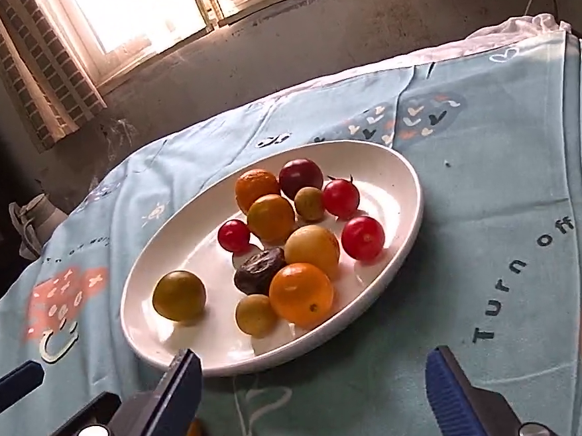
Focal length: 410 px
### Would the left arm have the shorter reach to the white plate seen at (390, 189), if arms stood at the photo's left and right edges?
No.

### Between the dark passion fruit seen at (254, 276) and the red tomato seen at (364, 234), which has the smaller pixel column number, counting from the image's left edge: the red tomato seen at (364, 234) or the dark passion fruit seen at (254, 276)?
The dark passion fruit.

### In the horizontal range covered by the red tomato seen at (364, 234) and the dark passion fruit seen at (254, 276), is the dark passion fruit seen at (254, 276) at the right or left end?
Left.

